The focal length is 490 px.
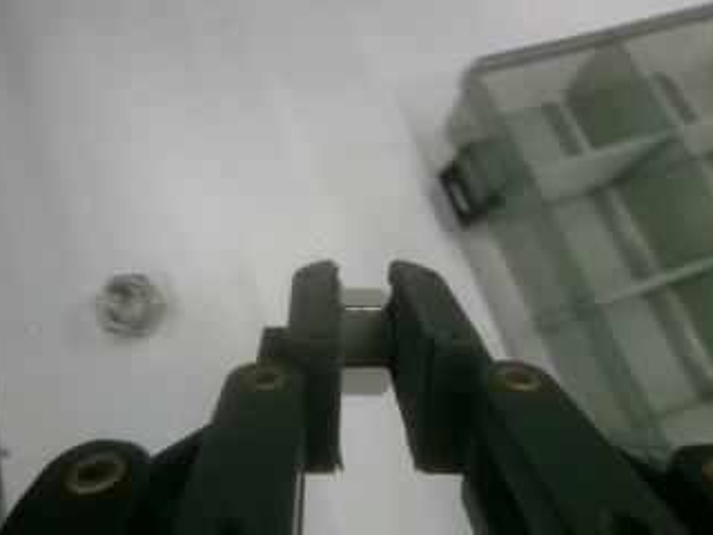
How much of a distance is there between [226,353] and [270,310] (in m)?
0.023

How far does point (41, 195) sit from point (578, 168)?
0.208 meters

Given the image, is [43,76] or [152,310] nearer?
[152,310]

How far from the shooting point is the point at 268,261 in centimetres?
19.1

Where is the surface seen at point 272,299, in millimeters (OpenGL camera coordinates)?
(-33, -13, -186)

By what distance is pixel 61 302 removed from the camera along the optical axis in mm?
175

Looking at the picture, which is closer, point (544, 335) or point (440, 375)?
point (440, 375)

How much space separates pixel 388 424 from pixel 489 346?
5.0cm

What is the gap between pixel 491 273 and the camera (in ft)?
0.665

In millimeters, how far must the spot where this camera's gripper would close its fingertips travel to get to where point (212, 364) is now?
88

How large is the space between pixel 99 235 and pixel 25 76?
0.086m

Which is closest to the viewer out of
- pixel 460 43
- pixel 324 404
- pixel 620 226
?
pixel 324 404

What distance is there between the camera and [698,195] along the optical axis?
0.611 feet

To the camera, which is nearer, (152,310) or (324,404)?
(324,404)

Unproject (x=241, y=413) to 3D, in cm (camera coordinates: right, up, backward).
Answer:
(-1.4, -1.8, -5.9)

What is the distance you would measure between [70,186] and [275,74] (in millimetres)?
102

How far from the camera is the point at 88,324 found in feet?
0.572

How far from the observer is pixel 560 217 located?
0.216 meters

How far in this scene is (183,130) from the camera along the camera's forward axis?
0.670 ft

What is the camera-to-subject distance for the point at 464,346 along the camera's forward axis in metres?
0.072

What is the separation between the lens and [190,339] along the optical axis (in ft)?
0.583

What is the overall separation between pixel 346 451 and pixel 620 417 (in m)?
0.090

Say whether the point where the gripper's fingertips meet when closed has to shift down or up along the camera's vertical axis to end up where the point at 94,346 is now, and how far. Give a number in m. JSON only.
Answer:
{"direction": "down", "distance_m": 0.023}

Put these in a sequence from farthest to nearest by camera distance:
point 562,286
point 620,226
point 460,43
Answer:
point 460,43 → point 620,226 → point 562,286

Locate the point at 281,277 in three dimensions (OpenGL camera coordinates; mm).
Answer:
(-30, -4, -190)

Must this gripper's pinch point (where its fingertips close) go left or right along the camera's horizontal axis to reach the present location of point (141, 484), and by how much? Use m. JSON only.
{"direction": "left", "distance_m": 0.024}

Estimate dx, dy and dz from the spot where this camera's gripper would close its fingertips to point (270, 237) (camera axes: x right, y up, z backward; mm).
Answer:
(-35, 19, -82)
